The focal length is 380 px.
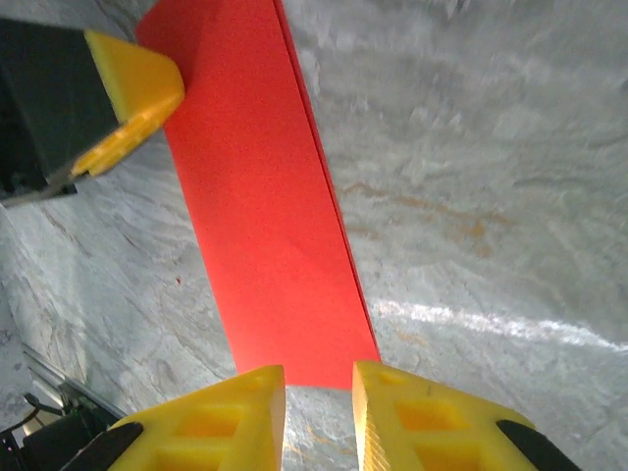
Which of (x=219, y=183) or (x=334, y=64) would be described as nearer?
(x=334, y=64)

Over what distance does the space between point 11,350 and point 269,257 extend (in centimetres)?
69.4

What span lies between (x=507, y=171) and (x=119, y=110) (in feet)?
0.46

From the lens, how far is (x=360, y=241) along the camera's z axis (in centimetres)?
14.6

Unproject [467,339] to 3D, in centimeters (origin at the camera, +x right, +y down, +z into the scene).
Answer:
(5.1, 3.5, 12.8)

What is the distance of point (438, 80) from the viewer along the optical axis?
0.11 metres

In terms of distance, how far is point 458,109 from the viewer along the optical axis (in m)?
0.11

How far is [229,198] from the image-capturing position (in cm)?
18.9

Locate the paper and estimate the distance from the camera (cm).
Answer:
(266,226), 17.7 cm

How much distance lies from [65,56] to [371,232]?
13.1cm

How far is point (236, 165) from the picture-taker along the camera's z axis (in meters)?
0.18

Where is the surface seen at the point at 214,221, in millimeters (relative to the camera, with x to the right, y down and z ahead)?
(-53, -8, 202)

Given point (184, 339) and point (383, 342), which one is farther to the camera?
point (184, 339)

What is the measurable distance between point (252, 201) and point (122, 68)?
0.07m

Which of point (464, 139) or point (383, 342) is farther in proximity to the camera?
point (383, 342)

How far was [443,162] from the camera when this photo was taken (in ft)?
0.39

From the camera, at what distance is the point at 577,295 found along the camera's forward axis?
0.341ft

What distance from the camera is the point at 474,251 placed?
0.12m
